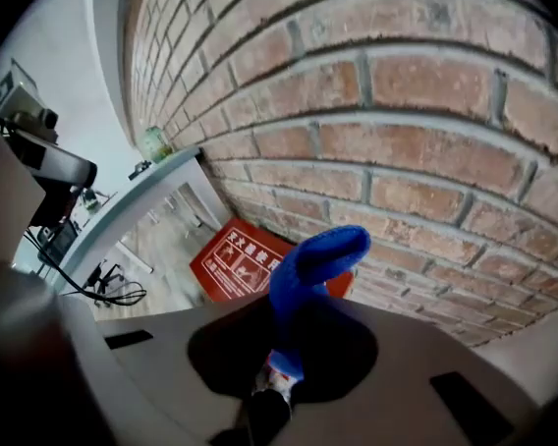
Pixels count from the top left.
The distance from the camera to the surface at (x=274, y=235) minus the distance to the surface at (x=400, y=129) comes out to 36.6 cm.
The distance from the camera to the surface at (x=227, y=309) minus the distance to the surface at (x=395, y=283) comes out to -18.3 cm.
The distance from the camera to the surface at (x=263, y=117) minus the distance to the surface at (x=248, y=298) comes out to 10.3 cm.
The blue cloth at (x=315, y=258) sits 9.4 cm from the camera.
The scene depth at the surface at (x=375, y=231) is 20.8 cm.
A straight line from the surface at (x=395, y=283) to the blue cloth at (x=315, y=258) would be 29.0 cm long.
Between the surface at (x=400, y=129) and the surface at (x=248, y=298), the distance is 19.5 cm.
